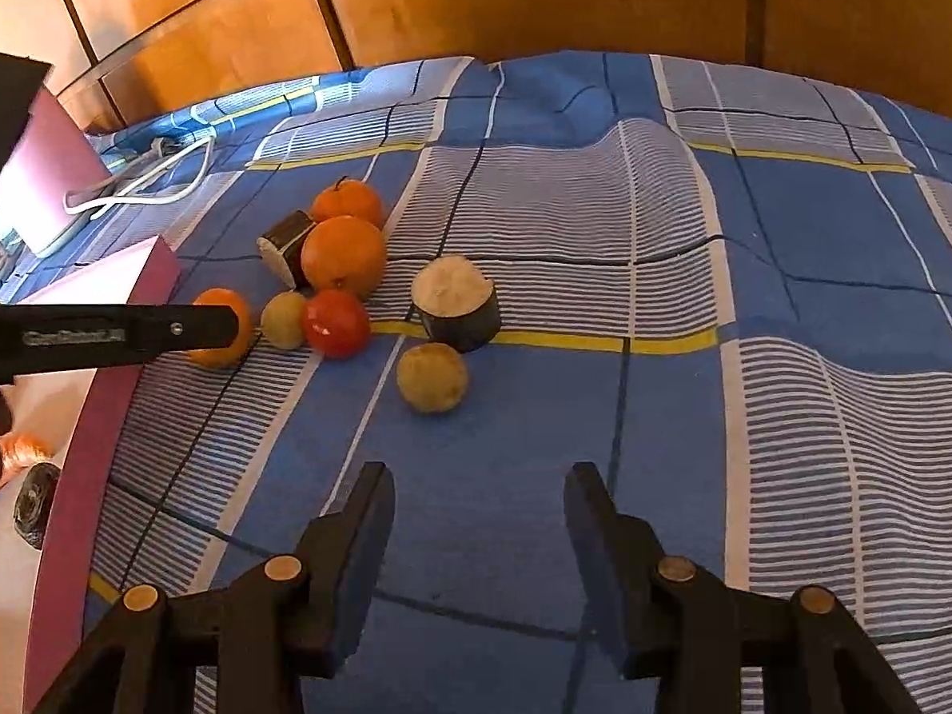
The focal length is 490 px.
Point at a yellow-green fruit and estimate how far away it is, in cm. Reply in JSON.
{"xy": [432, 375], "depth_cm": 17.0}
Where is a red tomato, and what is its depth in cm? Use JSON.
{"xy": [335, 321], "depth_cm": 19.7}
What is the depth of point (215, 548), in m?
0.15
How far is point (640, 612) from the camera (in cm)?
6.7
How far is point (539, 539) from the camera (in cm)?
14.1
